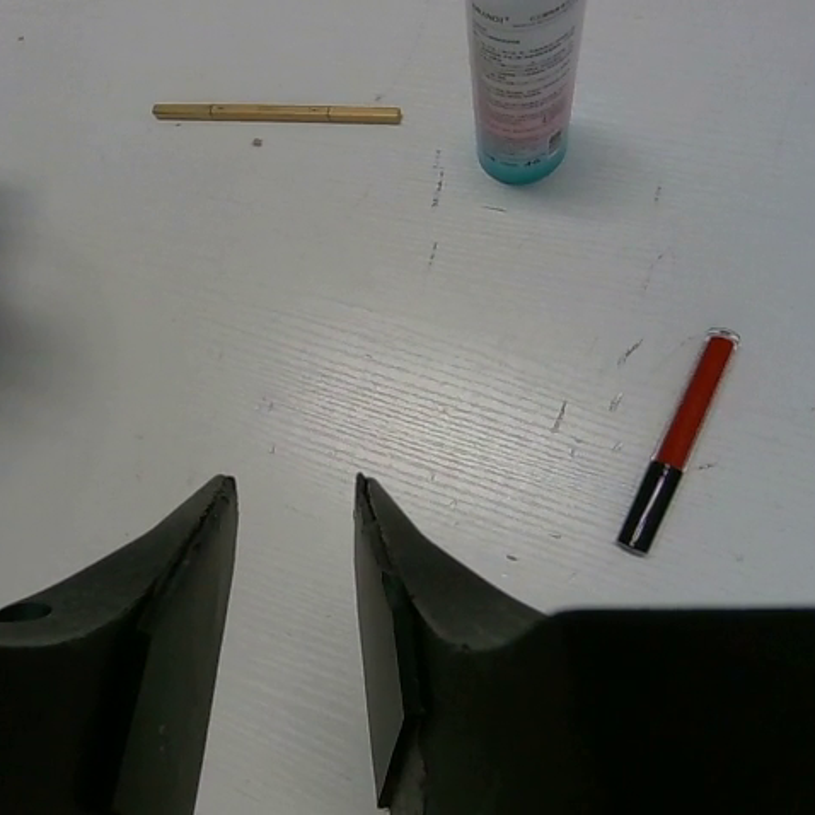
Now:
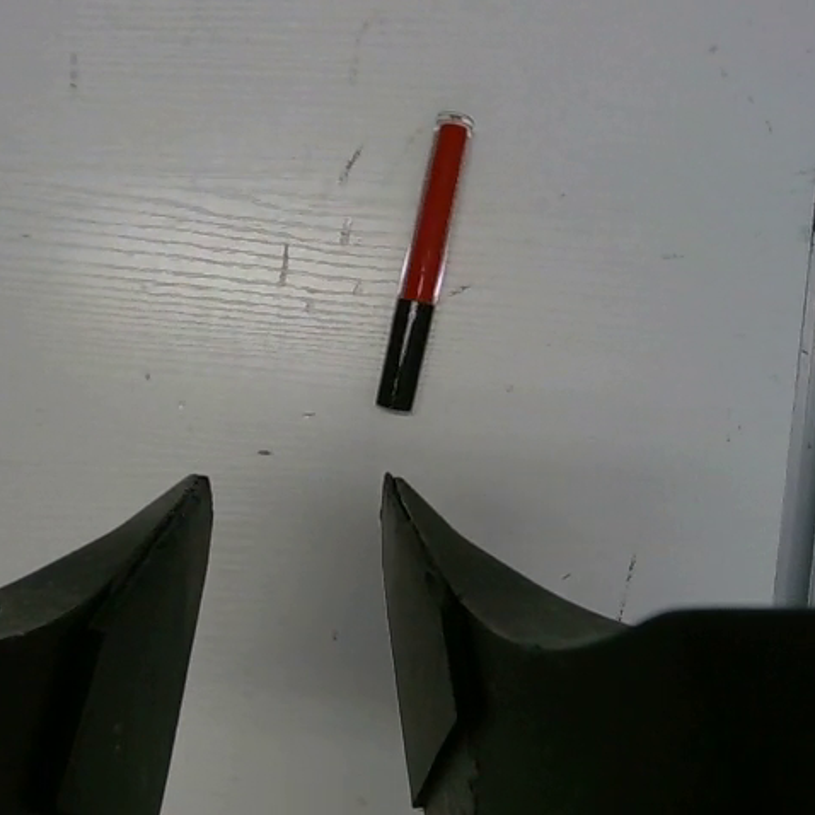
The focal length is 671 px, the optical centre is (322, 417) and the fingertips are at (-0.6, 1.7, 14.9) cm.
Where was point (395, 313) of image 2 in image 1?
[646, 472]
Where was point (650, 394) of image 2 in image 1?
out of view
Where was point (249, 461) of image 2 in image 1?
[497, 562]
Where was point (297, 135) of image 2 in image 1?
[590, 325]
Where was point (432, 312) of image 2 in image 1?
[679, 479]
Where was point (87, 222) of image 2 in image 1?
[415, 355]
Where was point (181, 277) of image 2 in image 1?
[476, 408]
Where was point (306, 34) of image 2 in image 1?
[611, 257]
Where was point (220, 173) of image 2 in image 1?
[524, 340]
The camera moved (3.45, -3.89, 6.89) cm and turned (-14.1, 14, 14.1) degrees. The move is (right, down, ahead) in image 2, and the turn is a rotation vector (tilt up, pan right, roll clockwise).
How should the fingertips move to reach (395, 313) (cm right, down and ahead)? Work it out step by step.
In image 1: (646, 472)
Lens distortion: small
Corrected for the turn = (646, 472) rotated by (14.1, -14, -14.1) degrees = (451, 252)
Parallax in y = 252 - 313 = -61 px
Pixels from centre = 252 - 417 = -165 px
Depth = (focal length × move down - pixels from centre × move ahead) / parallax = (671 × (-3.89) - (-165) × 6.89) / (-61) = (-2610.19 - (-1136.85)) / (-61) = -1473.34 / (-61) = 24.2 cm
Right of the camera = (x - centre x) × depth / focal length = (395 - 322) × 24.2 / 671 = 2.6 cm
Down from the camera = (y - centre y) × depth / focal length = (313 - 417) × 24.2 / 671 = -3.8 cm
From the fingertips = (right, down, depth) - fingertips = (2.6, -3.8, 24.2) - (-0.6, 1.7, 14.9) = (3.2, -5.5, 9.3) cm
Would the fingertips close on that exact spot? no
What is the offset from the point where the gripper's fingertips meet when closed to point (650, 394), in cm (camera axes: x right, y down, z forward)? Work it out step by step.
In image 1: out of view, so can't triangulate
Estimated depth ≈ 24.0 cm
Right of the camera = (x - centre x) × depth / focal length = (650 - 322) × 24.0 / 671 = 11.7 cm
Down from the camera = (y - centre y) × depth / focal length = (394 - 417) × 24.0 / 671 = -0.8 cm
From the fingertips = (right, down, depth) - fingertips = (11.7, -0.8, 24.0) - (-0.6, 1.7, 14.9) = (12.3, -2.5, 9.1) cm
Would the fingertips close on that exact spot? no
